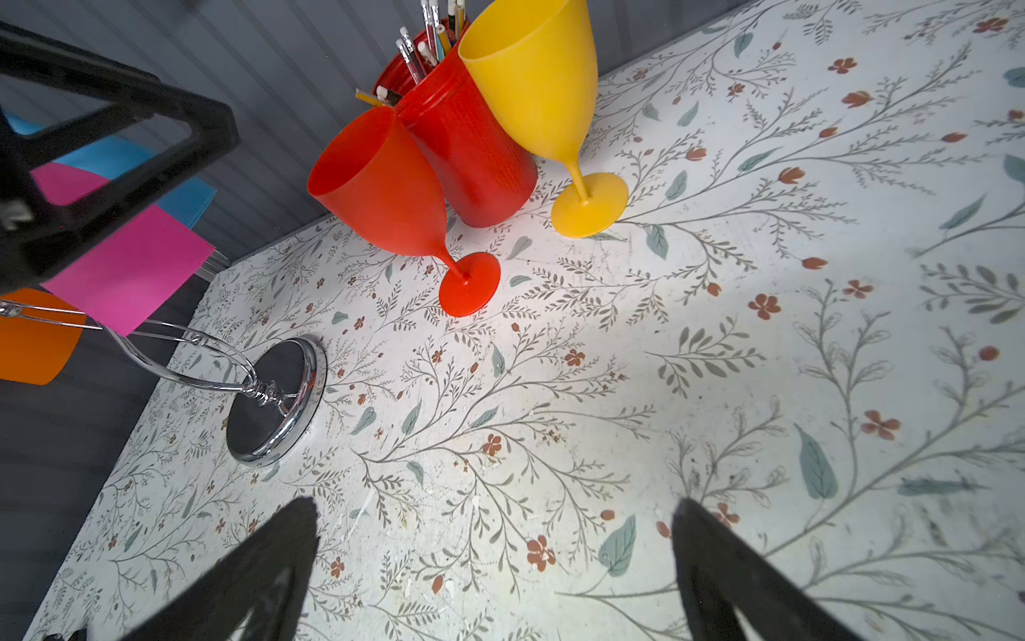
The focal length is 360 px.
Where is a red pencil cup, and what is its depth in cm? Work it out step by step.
Location: (486, 170)
Edges: (424, 80), (512, 214)
Size in pixels = √((512 - 424)² + (214 - 80)²) = 160 px
Physical size ≈ 14.7 cm
Depth = focal length × physical size / size in pixels = 360 × 14.7 / 160 = 33.1 cm
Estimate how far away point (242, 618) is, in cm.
6.7
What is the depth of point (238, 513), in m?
0.39
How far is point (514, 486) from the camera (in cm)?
25.8
